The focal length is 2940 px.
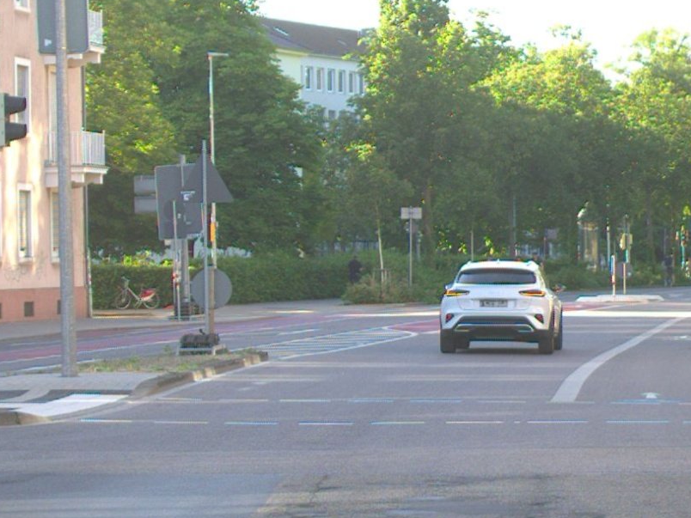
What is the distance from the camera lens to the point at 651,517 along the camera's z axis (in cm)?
1723

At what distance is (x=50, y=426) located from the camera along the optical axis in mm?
25741

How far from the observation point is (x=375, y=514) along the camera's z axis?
17.6 metres

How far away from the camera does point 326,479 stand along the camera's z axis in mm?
20077

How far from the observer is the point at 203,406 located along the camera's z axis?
29.0m

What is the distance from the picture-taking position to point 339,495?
1892cm

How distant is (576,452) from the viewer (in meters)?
22.4

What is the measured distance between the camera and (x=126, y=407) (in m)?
28.8
